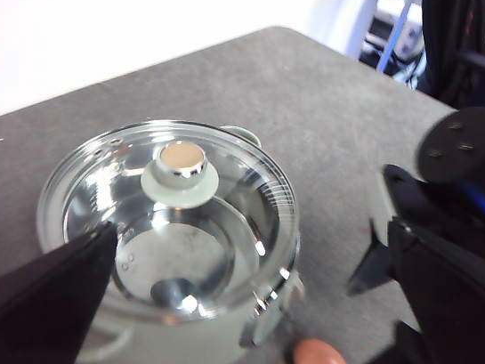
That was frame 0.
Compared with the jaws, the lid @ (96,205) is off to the left.
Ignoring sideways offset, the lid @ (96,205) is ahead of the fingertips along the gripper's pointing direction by 26.2 cm.
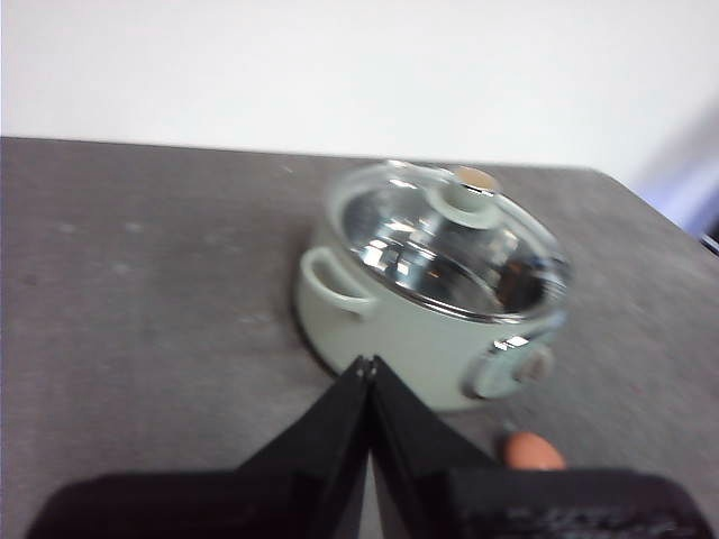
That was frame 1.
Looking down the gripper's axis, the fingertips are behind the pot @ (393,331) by 23.5 cm.
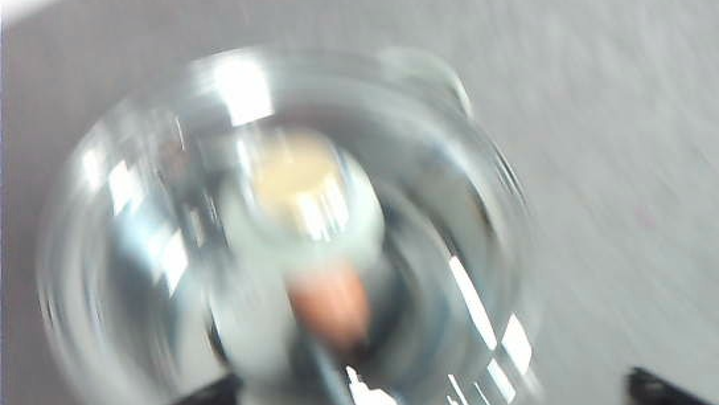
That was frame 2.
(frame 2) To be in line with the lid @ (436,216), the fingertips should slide 0.3 cm right.
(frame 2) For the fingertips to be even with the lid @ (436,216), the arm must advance 26.1 cm.
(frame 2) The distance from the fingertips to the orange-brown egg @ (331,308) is 23.6 cm.
